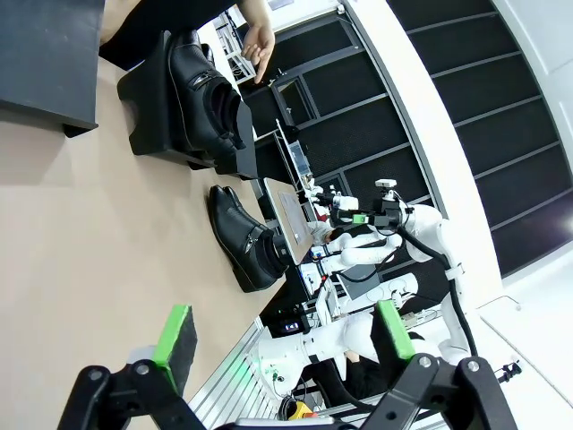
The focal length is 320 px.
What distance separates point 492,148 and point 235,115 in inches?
182.92

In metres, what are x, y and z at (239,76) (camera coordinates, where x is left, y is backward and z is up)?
(0.640, -4.178, 1.992)

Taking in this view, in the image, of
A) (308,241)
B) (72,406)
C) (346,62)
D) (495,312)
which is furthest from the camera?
(346,62)

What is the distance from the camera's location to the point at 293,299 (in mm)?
2024

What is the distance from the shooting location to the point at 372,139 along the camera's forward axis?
4.816 m

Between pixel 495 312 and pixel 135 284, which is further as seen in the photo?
pixel 495 312

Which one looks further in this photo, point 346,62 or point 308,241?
point 346,62

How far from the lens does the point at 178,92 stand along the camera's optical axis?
51.6cm

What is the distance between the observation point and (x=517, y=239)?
3922mm

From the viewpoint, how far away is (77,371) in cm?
24.3

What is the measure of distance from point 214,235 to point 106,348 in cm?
43.3

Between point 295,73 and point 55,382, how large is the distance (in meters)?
5.541

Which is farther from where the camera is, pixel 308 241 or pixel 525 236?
pixel 525 236

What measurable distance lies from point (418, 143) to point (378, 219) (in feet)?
12.864

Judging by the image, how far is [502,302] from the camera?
3.705m

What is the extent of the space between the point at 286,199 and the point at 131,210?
2.132 m

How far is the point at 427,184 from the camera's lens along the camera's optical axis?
4425 millimetres

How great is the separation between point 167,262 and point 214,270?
16.5 cm

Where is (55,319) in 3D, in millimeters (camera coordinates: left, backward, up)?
(230, -255, -99)

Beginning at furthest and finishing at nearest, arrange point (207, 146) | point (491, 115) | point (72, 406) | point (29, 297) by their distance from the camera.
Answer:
1. point (491, 115)
2. point (207, 146)
3. point (29, 297)
4. point (72, 406)

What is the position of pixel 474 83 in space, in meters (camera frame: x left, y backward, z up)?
(-2.857, -4.014, 2.057)

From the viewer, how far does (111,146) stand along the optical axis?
0.452 m

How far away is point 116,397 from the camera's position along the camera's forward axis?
0.278ft
